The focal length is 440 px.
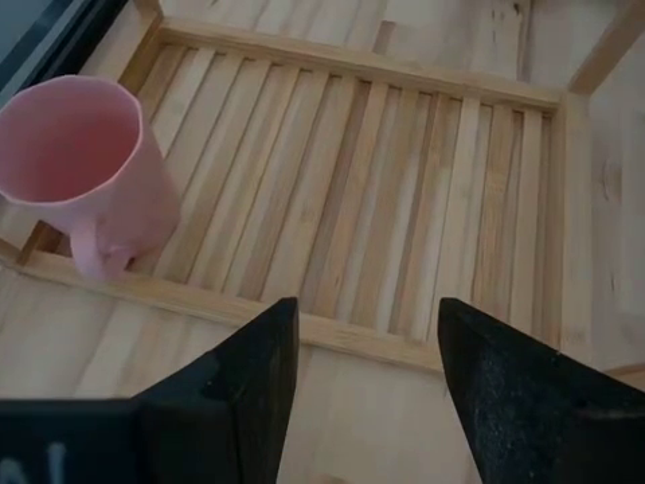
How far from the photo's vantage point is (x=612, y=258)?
0.323 meters

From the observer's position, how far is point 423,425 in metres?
0.277

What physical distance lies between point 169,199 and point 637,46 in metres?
0.456

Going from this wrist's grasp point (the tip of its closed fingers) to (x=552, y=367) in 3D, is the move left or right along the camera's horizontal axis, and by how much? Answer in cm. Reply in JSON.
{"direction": "right", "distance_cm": 2.3}

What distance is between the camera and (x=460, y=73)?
1.247 feet

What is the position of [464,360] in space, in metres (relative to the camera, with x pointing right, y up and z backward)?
(0.029, -0.025, -0.088)

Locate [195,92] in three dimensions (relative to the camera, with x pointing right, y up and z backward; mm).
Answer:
(-111, 131, -385)

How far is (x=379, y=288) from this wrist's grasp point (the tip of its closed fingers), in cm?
20.4

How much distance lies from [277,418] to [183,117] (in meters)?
0.342

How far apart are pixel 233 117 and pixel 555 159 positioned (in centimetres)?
26.7

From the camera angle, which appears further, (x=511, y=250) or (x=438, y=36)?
(x=438, y=36)

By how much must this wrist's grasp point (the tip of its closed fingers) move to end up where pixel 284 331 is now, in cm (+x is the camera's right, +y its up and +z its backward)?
(-2.1, 0.3, 2.3)

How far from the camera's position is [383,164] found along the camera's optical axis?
0.354 metres

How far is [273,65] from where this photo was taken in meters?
0.399

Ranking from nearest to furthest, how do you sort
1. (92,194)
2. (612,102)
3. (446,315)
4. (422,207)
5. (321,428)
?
(446,315) < (92,194) < (321,428) < (422,207) < (612,102)

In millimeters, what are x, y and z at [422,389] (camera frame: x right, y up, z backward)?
(67, -98, -285)

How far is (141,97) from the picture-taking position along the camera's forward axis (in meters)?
0.383

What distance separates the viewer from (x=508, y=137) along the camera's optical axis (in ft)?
1.197

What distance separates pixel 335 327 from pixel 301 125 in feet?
0.583

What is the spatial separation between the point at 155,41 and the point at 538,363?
1.408 feet

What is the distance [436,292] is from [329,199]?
107 mm

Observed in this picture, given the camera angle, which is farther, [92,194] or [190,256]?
[190,256]

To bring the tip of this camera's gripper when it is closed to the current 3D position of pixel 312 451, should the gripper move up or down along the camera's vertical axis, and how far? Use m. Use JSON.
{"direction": "down", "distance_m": 0.111}

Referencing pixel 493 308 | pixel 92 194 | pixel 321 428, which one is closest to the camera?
pixel 92 194

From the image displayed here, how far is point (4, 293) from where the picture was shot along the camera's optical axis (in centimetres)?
31.2

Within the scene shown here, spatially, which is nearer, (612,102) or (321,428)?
(321,428)

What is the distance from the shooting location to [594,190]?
34.7 cm
